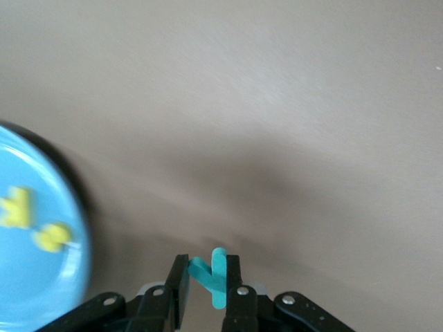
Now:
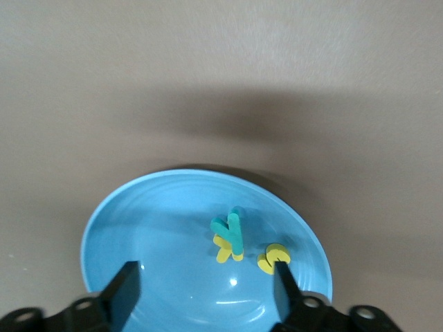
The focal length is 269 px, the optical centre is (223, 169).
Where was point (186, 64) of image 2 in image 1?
[25, 38]
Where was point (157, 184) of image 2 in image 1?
out of view
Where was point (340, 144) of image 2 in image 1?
[134, 148]
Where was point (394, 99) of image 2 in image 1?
[181, 123]
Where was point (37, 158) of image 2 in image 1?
out of view
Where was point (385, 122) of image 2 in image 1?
[172, 140]
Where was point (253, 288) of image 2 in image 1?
[32, 263]
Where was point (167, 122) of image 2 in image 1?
out of view
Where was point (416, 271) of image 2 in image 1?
hidden
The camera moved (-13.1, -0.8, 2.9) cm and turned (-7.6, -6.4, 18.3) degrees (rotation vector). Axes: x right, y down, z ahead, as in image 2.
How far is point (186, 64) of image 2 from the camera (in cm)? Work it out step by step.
Match in image 1: (25, 38)
Lens distortion: small
Corrected for the turn = (25, 38) rotated by (7.6, 6.4, -18.3) degrees = (23, 69)
Parallax in x = 23 - 186 = -163 px
Pixels from centre = 23 - 223 = -200 px
Depth = (focal length * move right - pixels from centre * move ahead) / parallax = (269 * (-13.1) - (-200) * 2.9) / (-163) = (-3523.9 - (-580)) / (-163) = -2943.9 / (-163) = 18.1 cm
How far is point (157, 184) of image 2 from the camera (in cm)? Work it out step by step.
Match in image 1: out of view, so can't triangulate
Depth ≈ 19.0 cm
